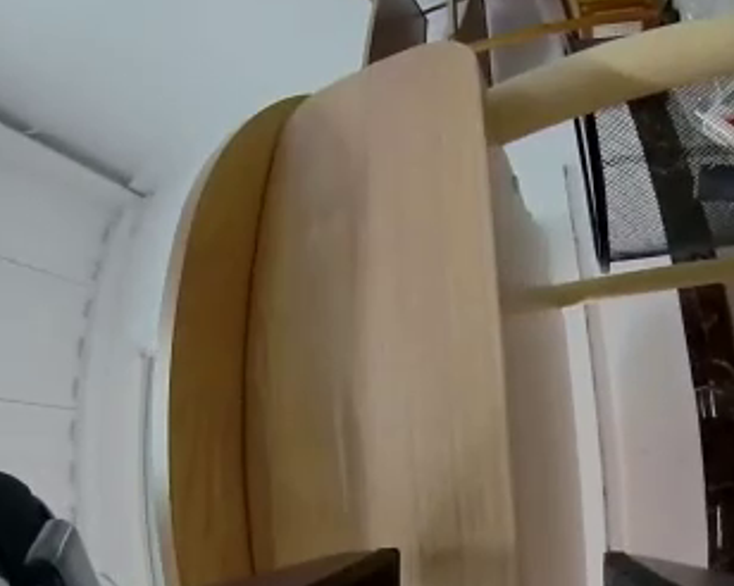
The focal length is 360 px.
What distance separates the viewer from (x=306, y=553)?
0.358 ft

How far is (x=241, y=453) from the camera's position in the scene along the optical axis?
13.4 cm

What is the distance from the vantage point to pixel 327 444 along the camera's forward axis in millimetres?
130

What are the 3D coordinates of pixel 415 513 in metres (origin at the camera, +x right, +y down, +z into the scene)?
(0.013, 0.073, 0.106)

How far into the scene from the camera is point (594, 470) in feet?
1.627

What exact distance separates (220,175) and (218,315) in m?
0.070

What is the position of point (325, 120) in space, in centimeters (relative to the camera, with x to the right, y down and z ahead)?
(-2.5, -9.1, 19.6)

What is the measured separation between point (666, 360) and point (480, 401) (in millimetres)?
641

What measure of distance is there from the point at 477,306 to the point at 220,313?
11.5 cm

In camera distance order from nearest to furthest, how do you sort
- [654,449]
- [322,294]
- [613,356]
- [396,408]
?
[396,408]
[322,294]
[654,449]
[613,356]

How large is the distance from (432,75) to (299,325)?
13.0 cm

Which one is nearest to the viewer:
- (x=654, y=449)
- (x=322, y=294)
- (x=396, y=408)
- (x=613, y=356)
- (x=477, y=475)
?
(x=477, y=475)

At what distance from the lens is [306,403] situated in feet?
0.458

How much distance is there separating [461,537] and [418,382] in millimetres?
54

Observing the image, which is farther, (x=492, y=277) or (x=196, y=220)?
(x=196, y=220)

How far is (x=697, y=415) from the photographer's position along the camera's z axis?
0.420 m

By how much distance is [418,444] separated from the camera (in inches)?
4.16

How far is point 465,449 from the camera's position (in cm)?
9.5

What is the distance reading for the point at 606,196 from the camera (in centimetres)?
22.1

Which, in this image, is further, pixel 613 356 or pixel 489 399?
pixel 613 356

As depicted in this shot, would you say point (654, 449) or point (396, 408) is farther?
point (654, 449)

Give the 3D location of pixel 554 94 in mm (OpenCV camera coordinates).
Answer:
(90, -112, 169)

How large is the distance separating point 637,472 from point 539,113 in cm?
61.9
